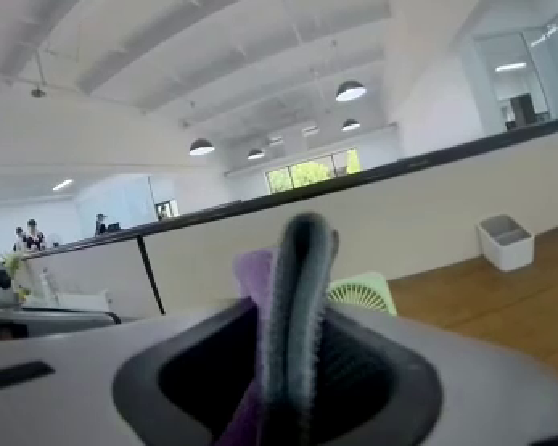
<question>Which is nearer to us in this shot, the cloth seen at (250, 277) or the fan seen at (367, 292)?</question>
<answer>the cloth</answer>
<question>is the surface at (488, 184) closer than 100 centimetres to the camera
Answer yes or no.</question>
<answer>yes</answer>
<question>Tell me: the surface at (185, 44) or the surface at (307, 84), which is nearer the camera?</question>
<answer>the surface at (185, 44)</answer>
<question>The surface at (383, 340) or the surface at (393, 21): which one is nearer the camera?</question>
<answer>the surface at (383, 340)</answer>
<question>Is the surface at (211, 37) farther from the camera than the surface at (92, 223)? Answer yes or no.</question>
<answer>no</answer>
